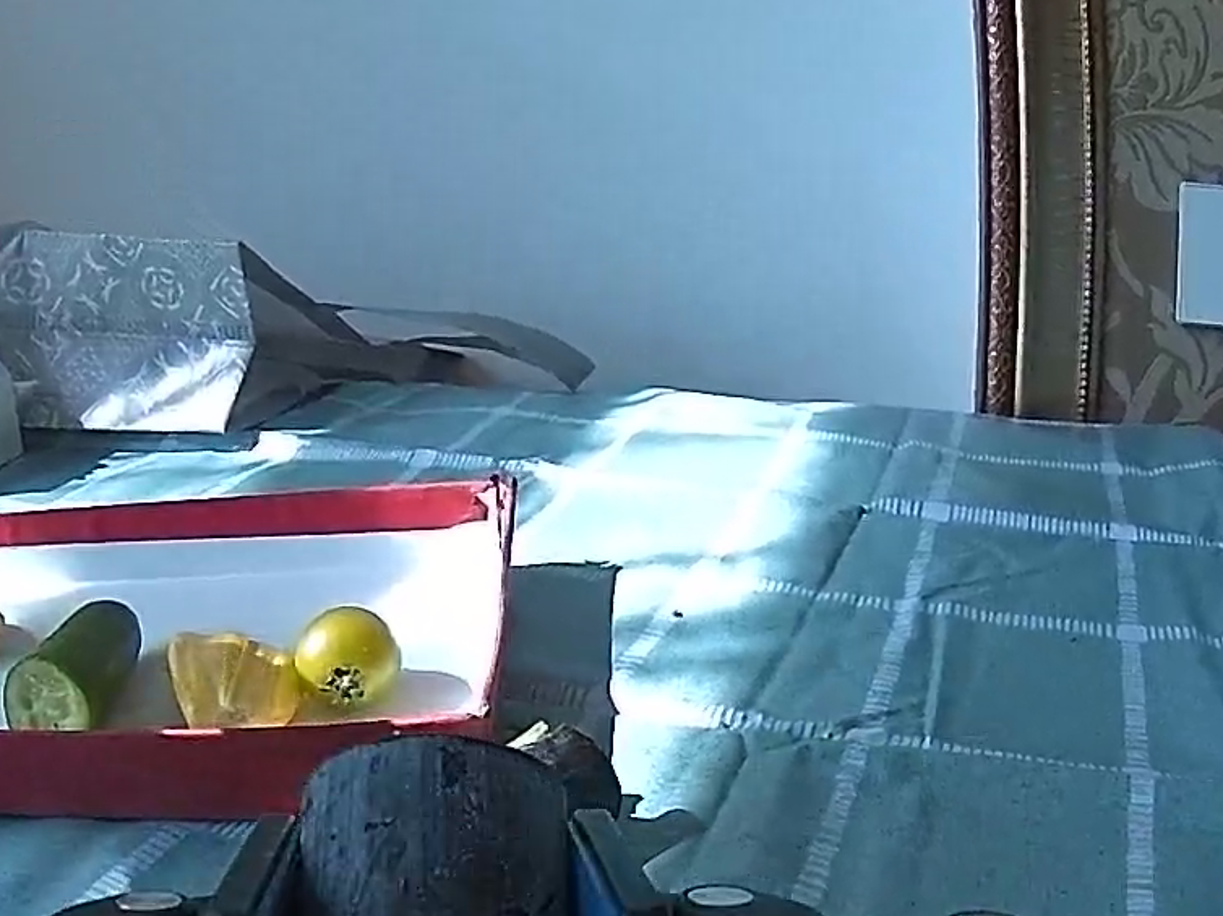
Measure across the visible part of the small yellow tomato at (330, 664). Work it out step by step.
True span ≈ 3.5 cm
Edges: (295, 679), (394, 638)
Span in pixels = √((394 - 295)² + (679 - 638)²) = 107 px
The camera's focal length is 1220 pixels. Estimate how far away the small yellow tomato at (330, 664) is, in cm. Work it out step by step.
Distance from the camera = focal length × true span / span in pixels = 1220 × 3.5 / 107 = 39.9 cm
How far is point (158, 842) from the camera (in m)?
0.347
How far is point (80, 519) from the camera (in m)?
0.528
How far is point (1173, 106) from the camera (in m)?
0.611
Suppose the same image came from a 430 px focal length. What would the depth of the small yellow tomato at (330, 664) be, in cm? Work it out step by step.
Distance from the camera = focal length × true span / span in pixels = 430 × 3.5 / 107 = 14.1 cm
